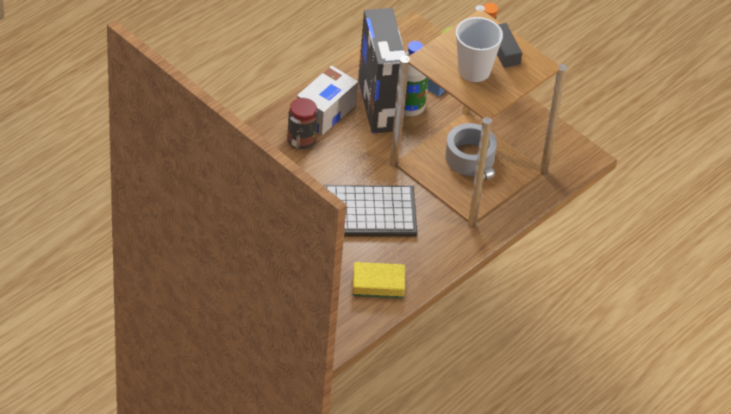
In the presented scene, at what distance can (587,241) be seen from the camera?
586.9 cm

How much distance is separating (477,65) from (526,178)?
1.242 feet

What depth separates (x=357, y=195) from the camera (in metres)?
4.838

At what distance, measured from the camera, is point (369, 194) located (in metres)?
4.841

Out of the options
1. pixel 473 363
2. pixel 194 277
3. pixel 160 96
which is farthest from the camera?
pixel 473 363

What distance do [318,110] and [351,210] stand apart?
24.3 centimetres

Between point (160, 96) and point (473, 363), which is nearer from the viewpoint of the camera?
point (160, 96)

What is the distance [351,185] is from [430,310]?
0.904 meters

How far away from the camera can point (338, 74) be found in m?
4.985

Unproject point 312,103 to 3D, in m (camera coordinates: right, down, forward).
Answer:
(-0.109, -0.213, 4.886)

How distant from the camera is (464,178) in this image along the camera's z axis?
490.4 cm

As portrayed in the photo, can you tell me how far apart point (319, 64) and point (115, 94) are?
1.716 metres

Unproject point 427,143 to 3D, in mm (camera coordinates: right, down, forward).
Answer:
(130, -132, 4962)

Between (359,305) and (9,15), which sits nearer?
(359,305)

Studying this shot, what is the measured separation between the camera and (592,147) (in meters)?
4.992

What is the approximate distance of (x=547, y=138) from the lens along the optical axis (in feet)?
15.914

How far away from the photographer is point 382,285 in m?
4.668
